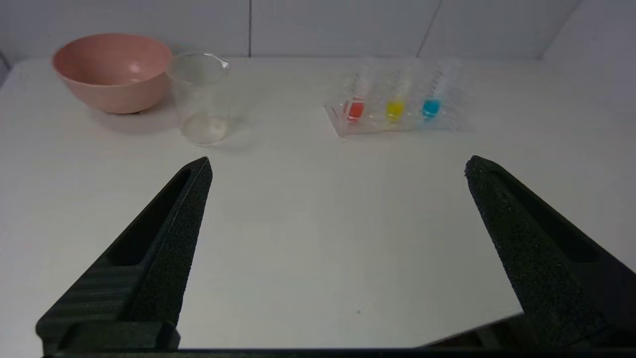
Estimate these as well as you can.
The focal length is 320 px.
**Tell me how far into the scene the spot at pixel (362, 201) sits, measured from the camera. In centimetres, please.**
43.4 cm.

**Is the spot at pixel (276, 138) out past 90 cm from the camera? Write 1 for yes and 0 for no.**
0

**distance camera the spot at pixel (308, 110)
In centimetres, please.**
About 54.0 cm.

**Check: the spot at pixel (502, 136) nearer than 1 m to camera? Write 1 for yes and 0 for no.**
1

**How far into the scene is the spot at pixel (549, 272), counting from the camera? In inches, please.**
The spot at pixel (549, 272) sits about 3.0 in away.

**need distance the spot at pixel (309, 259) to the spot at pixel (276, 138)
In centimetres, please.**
Estimated: 20.0 cm.

